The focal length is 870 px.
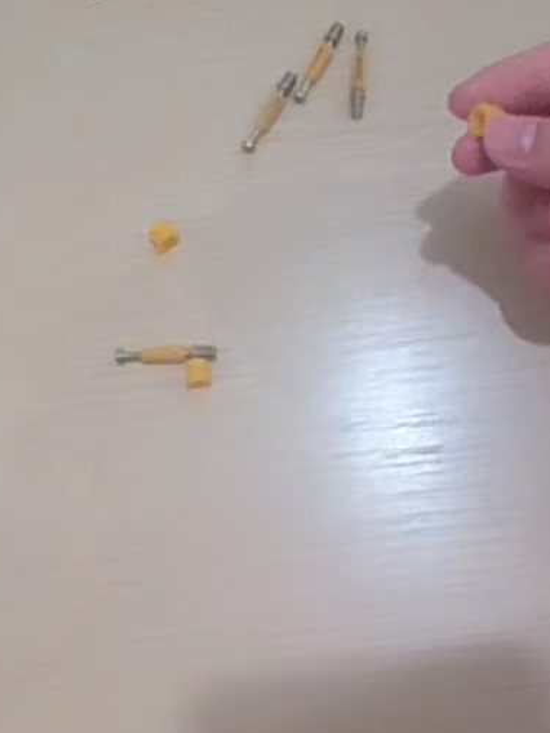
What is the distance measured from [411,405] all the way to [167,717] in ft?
0.487

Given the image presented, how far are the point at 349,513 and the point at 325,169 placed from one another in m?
0.142

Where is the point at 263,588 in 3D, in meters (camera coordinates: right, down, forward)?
(-0.004, 0.086, 0.347)

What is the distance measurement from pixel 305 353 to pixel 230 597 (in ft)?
0.326

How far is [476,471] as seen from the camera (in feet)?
1.116

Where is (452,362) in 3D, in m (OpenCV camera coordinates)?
(0.071, -0.002, 0.346)

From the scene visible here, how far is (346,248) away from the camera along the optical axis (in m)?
0.358

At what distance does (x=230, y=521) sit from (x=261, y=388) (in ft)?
0.177

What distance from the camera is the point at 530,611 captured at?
32.7 cm

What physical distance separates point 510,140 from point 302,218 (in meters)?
0.116

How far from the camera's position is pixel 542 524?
330mm

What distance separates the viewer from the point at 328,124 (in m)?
0.365

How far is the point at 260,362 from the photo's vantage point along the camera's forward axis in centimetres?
35.7

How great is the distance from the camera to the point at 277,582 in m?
0.348

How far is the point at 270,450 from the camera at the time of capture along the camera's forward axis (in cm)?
35.4

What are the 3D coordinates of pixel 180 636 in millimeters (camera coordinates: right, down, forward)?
(-36, 103, 344)

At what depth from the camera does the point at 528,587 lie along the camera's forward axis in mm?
327

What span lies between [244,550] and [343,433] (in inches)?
2.36
